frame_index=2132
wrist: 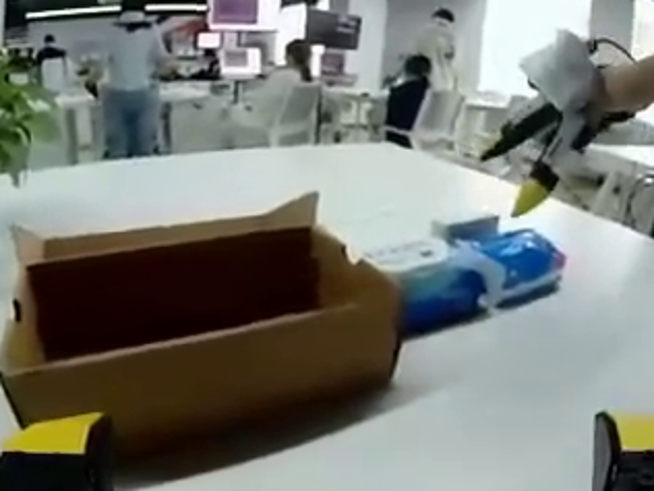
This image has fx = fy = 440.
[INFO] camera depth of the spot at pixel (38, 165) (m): 2.68
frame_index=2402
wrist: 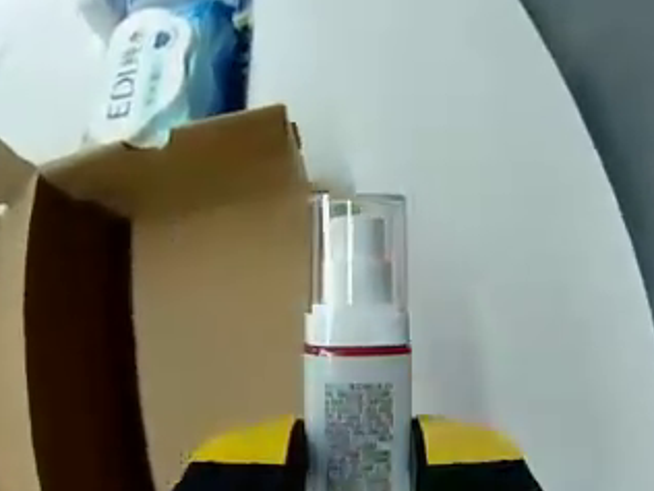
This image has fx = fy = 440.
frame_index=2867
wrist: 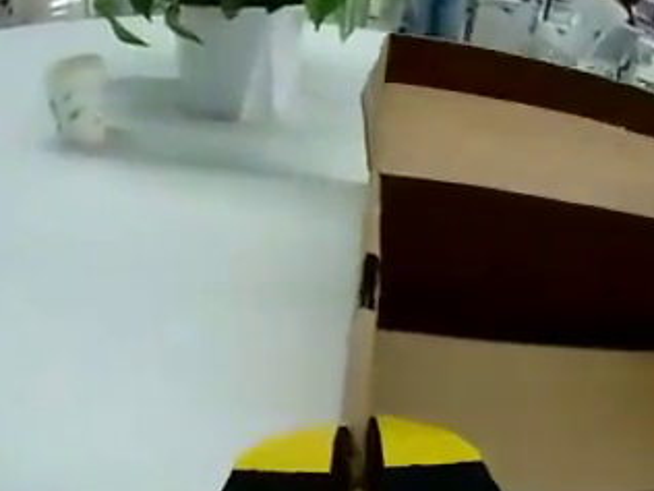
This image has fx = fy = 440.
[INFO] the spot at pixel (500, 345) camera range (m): 0.24
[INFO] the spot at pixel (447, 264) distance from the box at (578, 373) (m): 0.11
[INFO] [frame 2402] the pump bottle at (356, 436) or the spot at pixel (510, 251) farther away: spot at pixel (510, 251)
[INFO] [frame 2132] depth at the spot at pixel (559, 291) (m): 0.52
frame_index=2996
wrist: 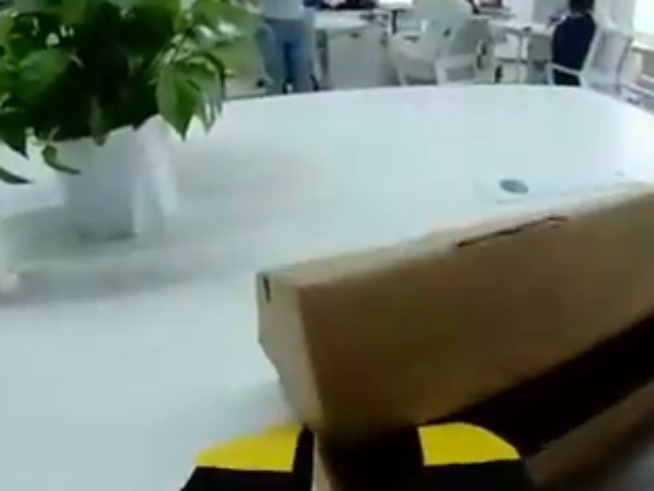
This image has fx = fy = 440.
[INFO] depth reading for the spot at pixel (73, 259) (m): 0.43
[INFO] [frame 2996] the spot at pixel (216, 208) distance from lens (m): 0.51
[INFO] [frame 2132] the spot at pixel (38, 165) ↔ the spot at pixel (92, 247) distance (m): 2.94
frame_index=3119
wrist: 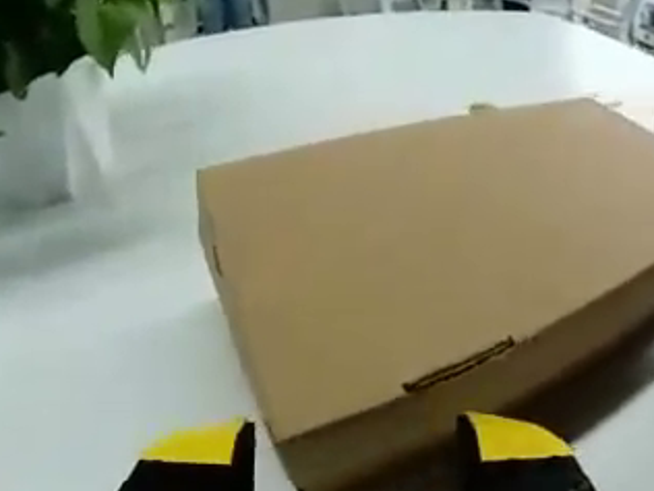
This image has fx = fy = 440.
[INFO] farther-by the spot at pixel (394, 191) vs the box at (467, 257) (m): 0.04
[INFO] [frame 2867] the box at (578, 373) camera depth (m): 0.22
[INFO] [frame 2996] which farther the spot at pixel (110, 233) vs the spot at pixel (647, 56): spot at pixel (647, 56)
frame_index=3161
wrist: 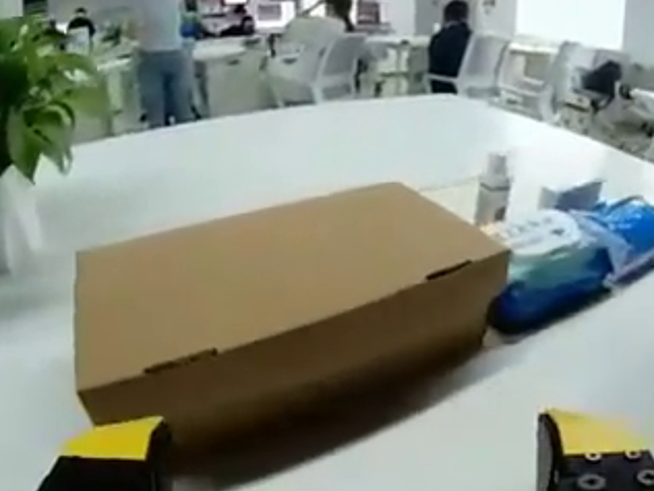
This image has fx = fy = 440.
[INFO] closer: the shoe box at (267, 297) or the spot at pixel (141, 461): spot at pixel (141, 461)
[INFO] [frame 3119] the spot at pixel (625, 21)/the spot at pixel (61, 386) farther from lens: spot at pixel (625, 21)
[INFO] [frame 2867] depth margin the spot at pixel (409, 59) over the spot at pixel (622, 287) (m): 0.09
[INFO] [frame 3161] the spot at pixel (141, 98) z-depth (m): 2.59
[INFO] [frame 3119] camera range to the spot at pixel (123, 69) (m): 0.72
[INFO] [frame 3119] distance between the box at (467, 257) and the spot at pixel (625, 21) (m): 2.65
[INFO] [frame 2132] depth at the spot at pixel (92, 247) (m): 0.48
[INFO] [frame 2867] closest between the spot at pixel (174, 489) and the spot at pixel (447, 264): spot at pixel (174, 489)
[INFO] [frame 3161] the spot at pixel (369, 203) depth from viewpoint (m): 0.37
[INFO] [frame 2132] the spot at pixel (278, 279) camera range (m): 0.44
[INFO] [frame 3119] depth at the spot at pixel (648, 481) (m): 0.16
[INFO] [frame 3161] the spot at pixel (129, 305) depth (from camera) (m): 0.25
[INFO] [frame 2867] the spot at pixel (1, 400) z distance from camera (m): 0.18
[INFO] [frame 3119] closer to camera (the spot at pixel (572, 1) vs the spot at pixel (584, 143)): spot at pixel (584, 143)
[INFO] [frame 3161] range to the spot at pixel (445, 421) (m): 0.28
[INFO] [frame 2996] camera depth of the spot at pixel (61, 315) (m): 0.35
